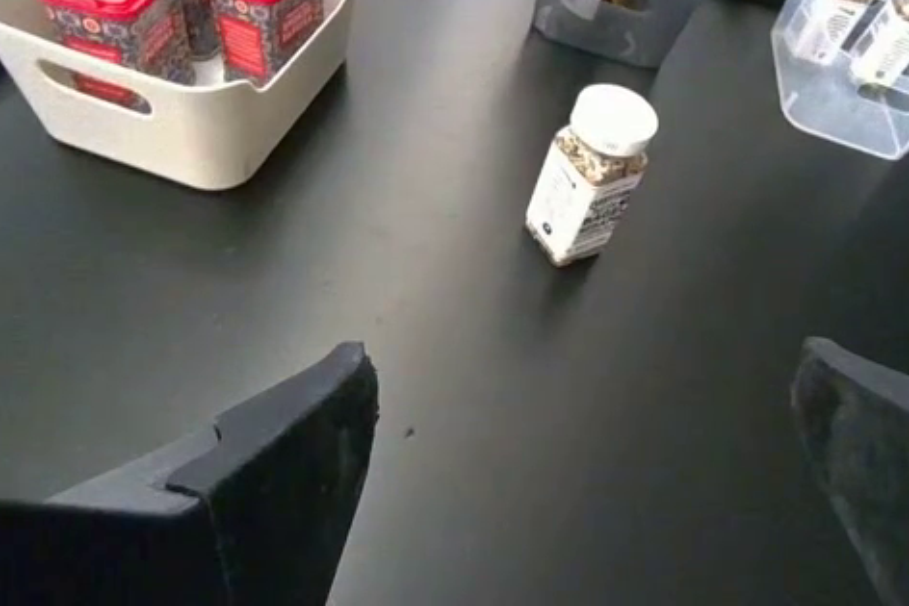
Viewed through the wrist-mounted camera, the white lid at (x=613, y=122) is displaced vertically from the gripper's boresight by 0.6 in up.
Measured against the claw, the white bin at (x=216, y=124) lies left.
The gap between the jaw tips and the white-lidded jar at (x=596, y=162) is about 9.3 in.
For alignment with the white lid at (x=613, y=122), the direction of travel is right.
